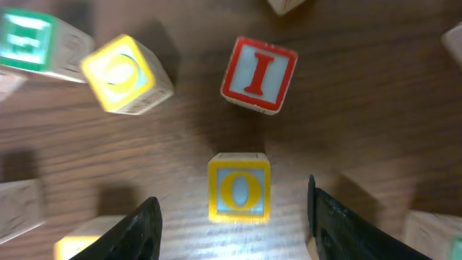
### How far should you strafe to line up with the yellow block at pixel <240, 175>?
Right 5 mm.

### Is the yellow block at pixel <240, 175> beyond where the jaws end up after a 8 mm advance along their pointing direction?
Yes.

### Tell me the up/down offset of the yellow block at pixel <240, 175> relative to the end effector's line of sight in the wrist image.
Up 5 mm.

